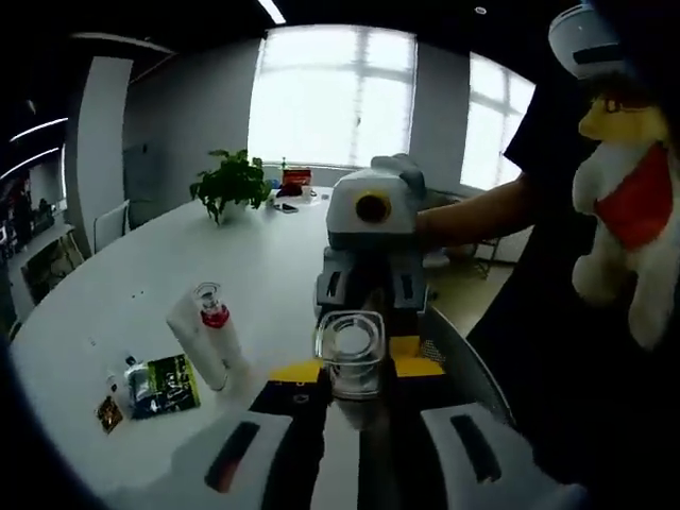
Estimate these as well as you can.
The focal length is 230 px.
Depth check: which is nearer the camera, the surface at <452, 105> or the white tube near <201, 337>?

The white tube near <201, 337>

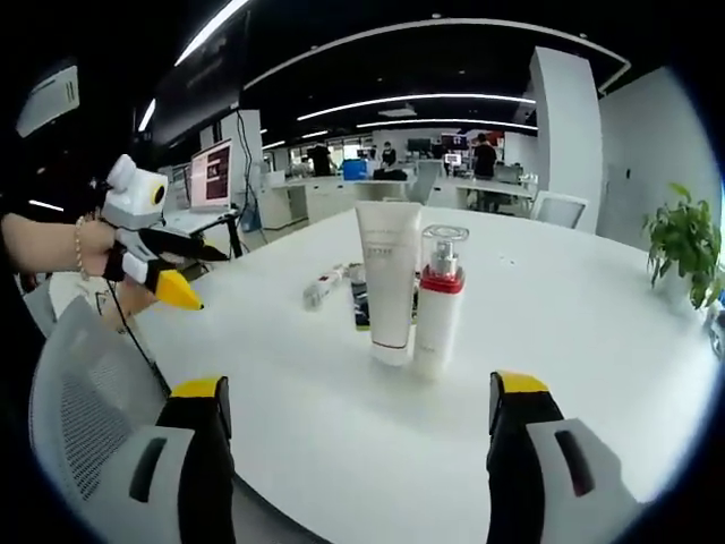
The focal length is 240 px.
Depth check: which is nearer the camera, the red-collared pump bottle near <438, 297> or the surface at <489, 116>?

The red-collared pump bottle near <438, 297>

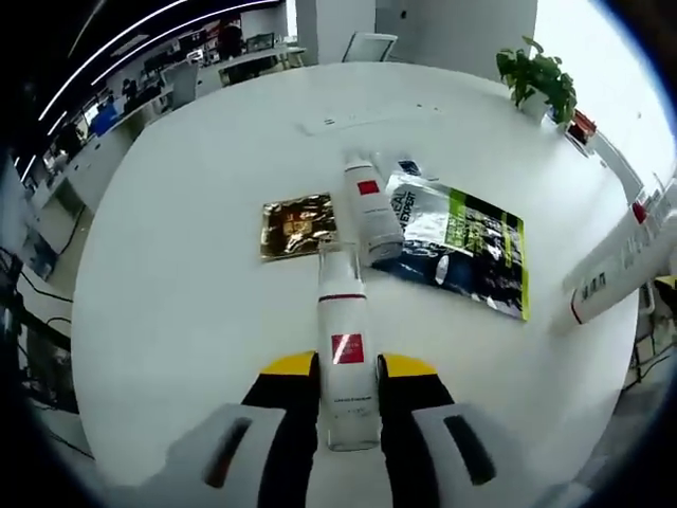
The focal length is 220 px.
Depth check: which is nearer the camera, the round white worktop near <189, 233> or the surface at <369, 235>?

The surface at <369, 235>

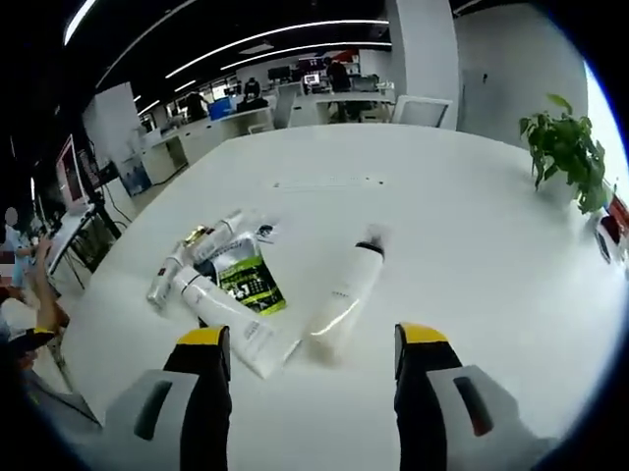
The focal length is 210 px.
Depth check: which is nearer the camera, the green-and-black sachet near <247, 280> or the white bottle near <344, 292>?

The white bottle

